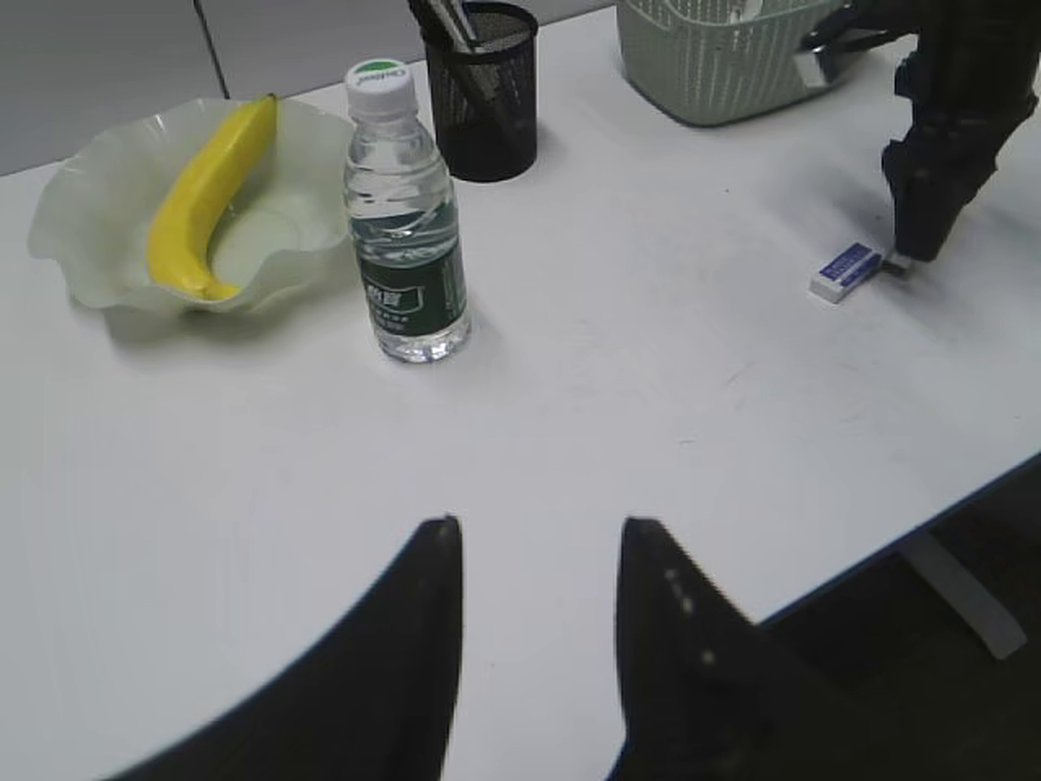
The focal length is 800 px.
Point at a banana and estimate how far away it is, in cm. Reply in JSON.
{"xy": [204, 187], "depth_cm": 54.0}
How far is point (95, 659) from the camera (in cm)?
36.6
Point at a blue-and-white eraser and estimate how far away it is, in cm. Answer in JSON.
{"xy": [840, 277], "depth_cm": 50.5}
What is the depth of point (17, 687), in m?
0.36
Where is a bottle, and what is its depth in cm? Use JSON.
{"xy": [399, 194], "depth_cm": 39.9}
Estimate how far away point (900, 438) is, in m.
0.44
